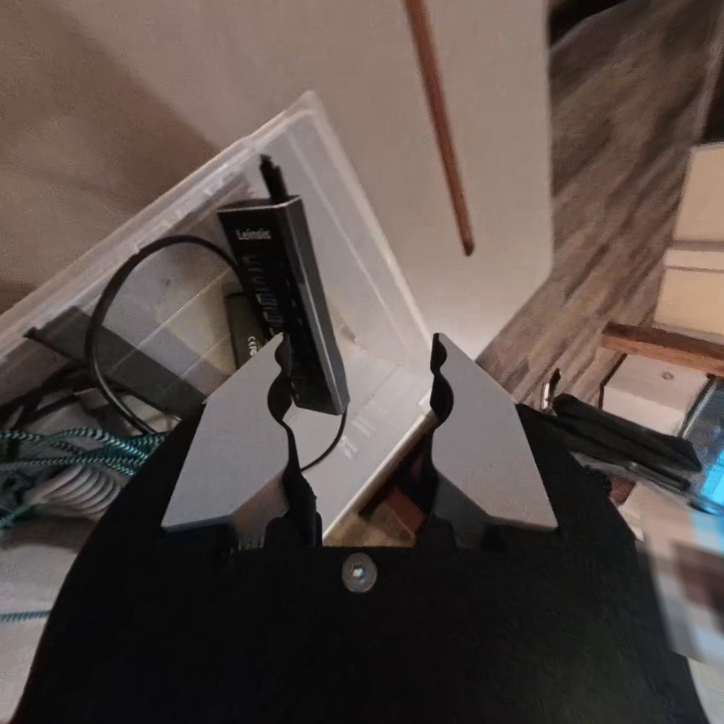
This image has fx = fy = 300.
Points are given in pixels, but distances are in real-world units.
Prompt: I want to know how far point column 393, row 88 is from point column 415, row 258. Use a full sentence.
Response: The 3D distance between point column 393, row 88 and point column 415, row 258 comes to 137 mm.

Prompt: Which object has the greater depth, the dark grey USB hub @ column 290, row 274 or point column 393, row 88? Use a full sentence.
Response: Of the dark grey USB hub @ column 290, row 274 and point column 393, row 88, the more distant from the viewpoint is point column 393, row 88.

Prompt: Which of these is closer to the viewer: point column 474, row 328 or point column 152, row 332? Use a full sentence.
Response: Measured from the camera, the closer of point column 474, row 328 and point column 152, row 332 is point column 152, row 332.

Prompt: Can you tell how far point column 528, row 597 is from the camera? Use a full sentence.
Response: The image puts point column 528, row 597 at a depth of 47 mm.

Prompt: Is point column 415, row 258 nearer to the point the photo was taken from than point column 209, row 226?
Response: Nope.

Prompt: Roughly how far is the dark grey USB hub @ column 290, row 274 from point column 528, row 597 in the actual scene? Use a full sentence.
Response: From the dark grey USB hub @ column 290, row 274 to point column 528, row 597 it is 175 mm.

Prompt: Point column 135, row 500 — depth? Use a full sentence.
Response: The distance from the camera to point column 135, row 500 comes out to 66 mm.

Prompt: Find the real distance, not the image one, between point column 152, row 332 and point column 135, row 500. Use a full sentence.
Response: The estimated distance from point column 135, row 500 to point column 152, row 332 is 176 mm.

